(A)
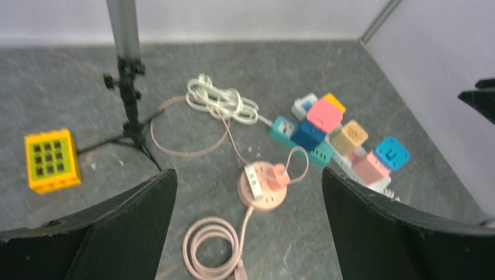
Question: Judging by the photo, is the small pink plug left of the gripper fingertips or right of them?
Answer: right

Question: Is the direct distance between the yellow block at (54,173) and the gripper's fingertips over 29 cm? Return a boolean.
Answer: true

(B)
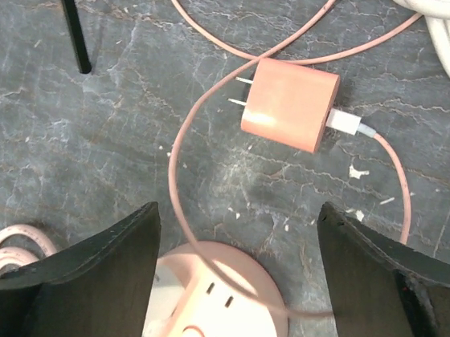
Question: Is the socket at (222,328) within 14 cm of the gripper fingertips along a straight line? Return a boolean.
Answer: true

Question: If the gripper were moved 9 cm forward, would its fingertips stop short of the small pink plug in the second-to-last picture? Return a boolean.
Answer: true

